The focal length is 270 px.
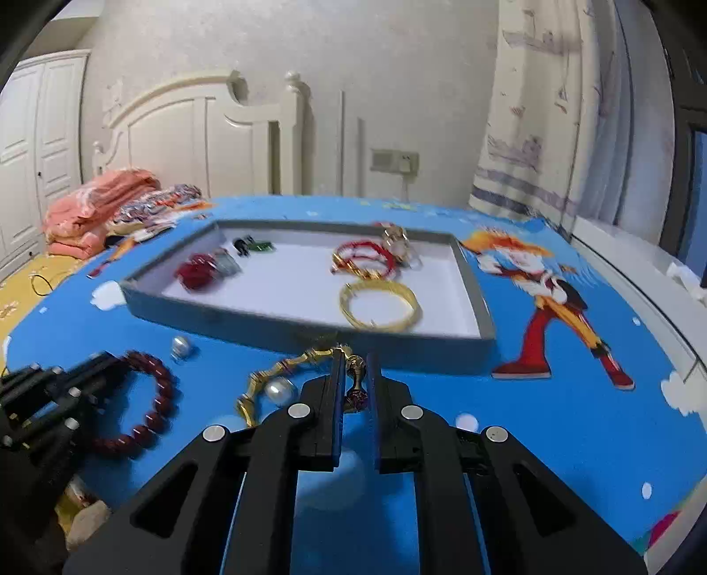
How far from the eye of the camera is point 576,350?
0.169m

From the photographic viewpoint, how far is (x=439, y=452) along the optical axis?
0.180ft

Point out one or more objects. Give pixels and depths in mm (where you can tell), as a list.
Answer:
- grey tray (265, 327): 156 mm
- gold bamboo-style bracelet (283, 367)

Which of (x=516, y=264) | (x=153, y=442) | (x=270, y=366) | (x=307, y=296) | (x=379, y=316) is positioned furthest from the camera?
(x=516, y=264)

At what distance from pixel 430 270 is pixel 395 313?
86mm

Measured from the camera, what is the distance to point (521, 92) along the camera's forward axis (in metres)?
0.462

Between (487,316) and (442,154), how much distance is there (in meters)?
0.900

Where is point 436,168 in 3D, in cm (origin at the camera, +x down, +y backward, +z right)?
(-45.2, -89.3, 29.3)

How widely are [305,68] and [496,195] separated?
826 mm

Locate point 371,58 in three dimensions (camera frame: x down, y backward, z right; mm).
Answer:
(-840, -712, 57)

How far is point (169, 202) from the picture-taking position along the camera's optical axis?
0.698 m

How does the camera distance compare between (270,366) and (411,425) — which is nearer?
(411,425)

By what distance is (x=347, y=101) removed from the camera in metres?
0.817

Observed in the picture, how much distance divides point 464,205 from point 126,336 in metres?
1.047

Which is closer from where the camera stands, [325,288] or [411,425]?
[411,425]

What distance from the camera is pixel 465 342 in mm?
140

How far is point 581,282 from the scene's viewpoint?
0.911 feet

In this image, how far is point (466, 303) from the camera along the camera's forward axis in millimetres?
200
